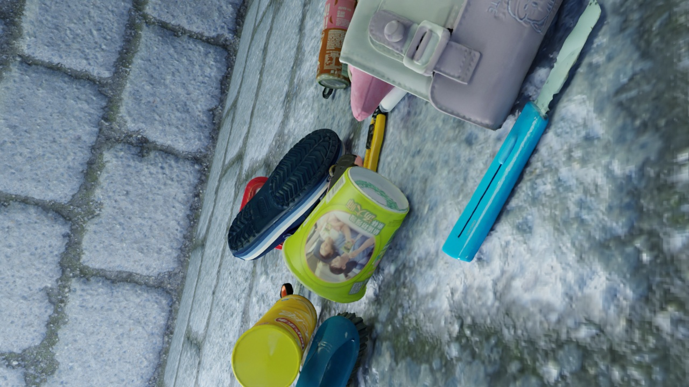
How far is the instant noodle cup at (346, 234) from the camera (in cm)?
55.0
